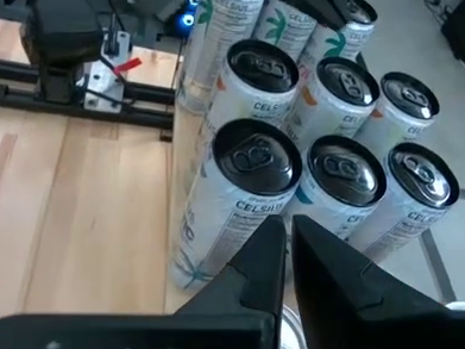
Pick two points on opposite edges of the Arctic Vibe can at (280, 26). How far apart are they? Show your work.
True size: about 5.1 cm
Edge pixels: (261, 15), (307, 41)
Size in pixels = sqrt((307 - 261)^2 + (41 - 15)^2) = 53 px
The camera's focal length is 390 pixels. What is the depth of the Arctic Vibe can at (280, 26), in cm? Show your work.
Depth = focal length * true size / size in pixels = 390 * 5.1 / 53 = 37.5 cm
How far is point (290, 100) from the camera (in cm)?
26.9
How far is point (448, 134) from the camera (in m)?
2.45
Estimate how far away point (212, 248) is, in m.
0.25
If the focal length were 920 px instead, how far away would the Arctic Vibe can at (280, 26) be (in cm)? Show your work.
Depth = focal length * true size / size in pixels = 920 * 5.1 / 53 = 88.5 cm
